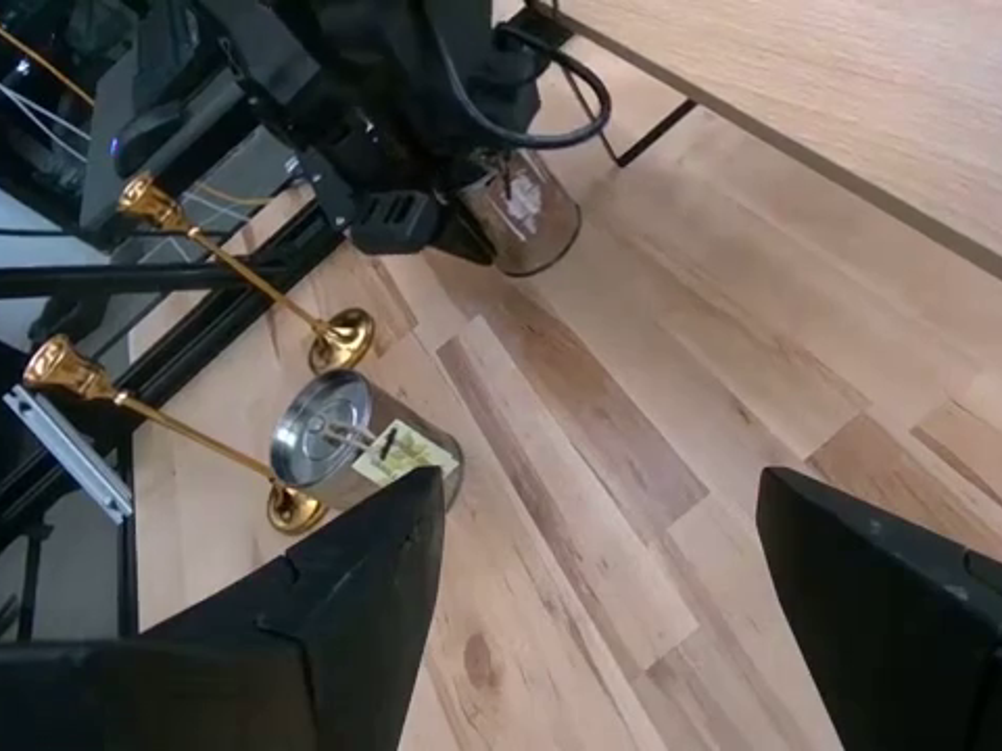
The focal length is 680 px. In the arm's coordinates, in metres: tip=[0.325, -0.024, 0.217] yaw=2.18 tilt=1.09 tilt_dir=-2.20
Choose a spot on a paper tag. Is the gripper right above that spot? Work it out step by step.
Paper tag: pixel (376, 459)
Going straight down, the gripper lands at: (879, 716)
Gap right in the image ~ -0.207 m
Gap up in the image ~ 0.131 m
Image right, in the arm's axes = (cos(yaw), sin(yaw)) = (cos(2.18), sin(2.18)) = (-0.572, 0.820)
Image up, in the arm's axes = (-sin(yaw), cos(yaw)) = (-0.820, -0.572)
Move = gap right * image right + gap up * image up = -0.207 * (-0.572, 0.820) + 0.131 * (-0.820, -0.572) = (0.011, -0.245) m
Goal = tip + move = (0.325, -0.024) + (0.011, -0.245) = (0.336, -0.269) m
Distance to move = sqrt(0.011**2 + (-0.245)**2) = 0.245 m
Lined up (within 0.02 m)? 0.245 >= 0.02, so no
